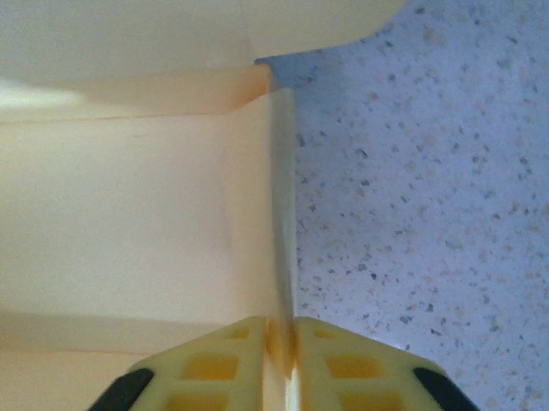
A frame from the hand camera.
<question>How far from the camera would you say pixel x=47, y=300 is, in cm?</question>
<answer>Maybe 14.3 cm.</answer>
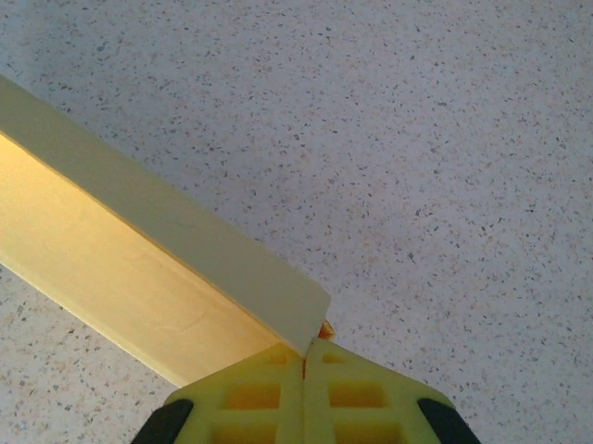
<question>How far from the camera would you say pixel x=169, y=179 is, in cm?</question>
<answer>Maybe 23.2 cm.</answer>
